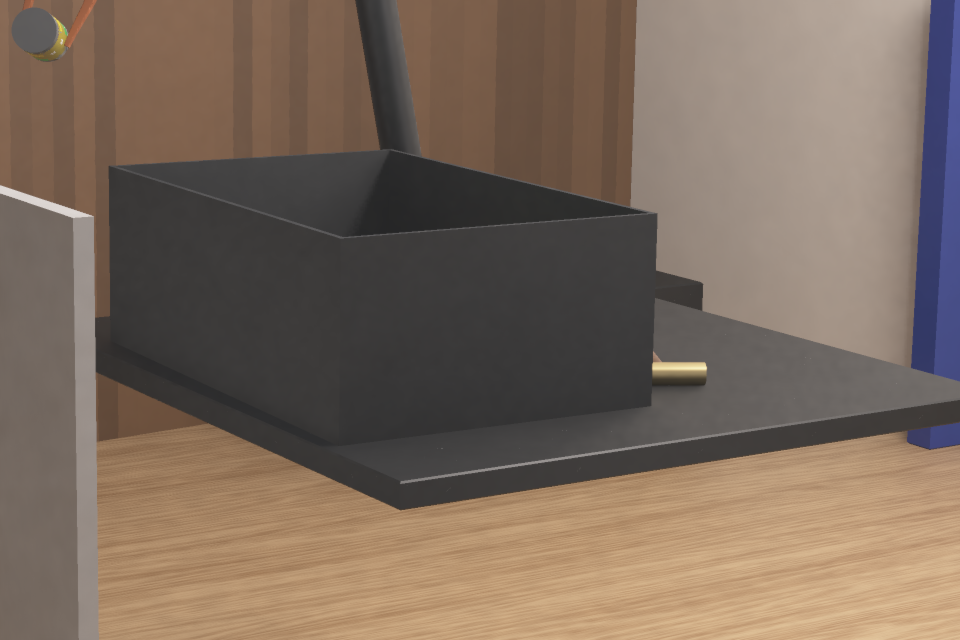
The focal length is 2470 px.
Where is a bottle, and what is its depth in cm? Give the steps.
Location: (39, 34)
Endpoints: (27, 51), (54, 17)
Size in the image = sqrt((54 - 27)^2 + (51 - 17)^2) = 43 px
Physical size ≈ 5.4 cm
Distance from the camera = focal length * physical size / size in the image = 2470 * 5.4 / 43 = 310.2 cm
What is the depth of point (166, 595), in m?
4.550
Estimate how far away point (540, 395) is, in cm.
270.4
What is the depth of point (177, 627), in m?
4.370
